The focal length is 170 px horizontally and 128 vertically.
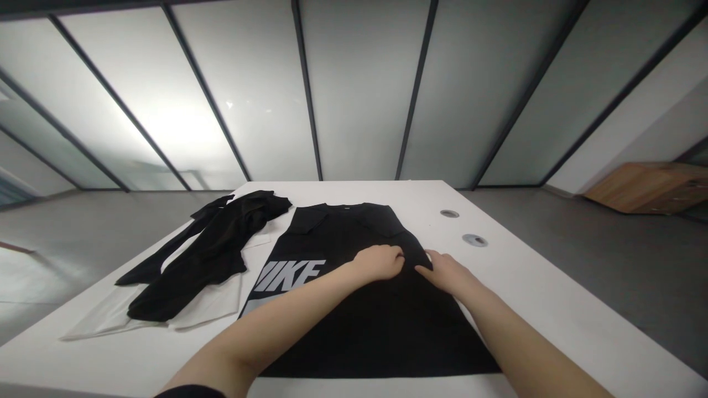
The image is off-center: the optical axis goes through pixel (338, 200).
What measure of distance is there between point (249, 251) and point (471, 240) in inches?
28.62

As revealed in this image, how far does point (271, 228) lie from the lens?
0.659 metres

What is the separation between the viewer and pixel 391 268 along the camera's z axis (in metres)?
0.354

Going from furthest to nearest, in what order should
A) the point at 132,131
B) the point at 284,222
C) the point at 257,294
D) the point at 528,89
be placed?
the point at 132,131 > the point at 528,89 > the point at 284,222 > the point at 257,294

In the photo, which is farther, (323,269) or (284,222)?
(284,222)

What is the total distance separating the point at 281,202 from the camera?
2.556ft

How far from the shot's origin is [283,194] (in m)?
0.914

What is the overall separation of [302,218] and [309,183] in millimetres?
448

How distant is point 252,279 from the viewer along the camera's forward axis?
45.3 centimetres

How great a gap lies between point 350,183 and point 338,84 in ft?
4.425

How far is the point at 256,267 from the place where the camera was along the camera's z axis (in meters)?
0.491

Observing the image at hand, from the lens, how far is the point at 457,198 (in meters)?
0.836

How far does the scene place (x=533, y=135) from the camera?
1.947 m

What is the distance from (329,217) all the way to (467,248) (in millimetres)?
473

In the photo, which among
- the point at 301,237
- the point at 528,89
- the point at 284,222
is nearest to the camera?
the point at 301,237

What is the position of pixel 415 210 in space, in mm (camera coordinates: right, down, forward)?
(328, 56, 731)

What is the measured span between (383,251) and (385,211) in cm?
35.6

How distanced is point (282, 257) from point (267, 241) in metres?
0.112

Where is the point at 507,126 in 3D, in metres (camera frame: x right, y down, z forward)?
(1.825, -1.048, 1.854)

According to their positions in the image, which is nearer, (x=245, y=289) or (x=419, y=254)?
(x=245, y=289)

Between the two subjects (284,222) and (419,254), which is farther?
(284,222)

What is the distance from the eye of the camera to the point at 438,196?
2.780 feet

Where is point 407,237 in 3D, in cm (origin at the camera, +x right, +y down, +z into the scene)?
(22.9, 16.4, 57.4)
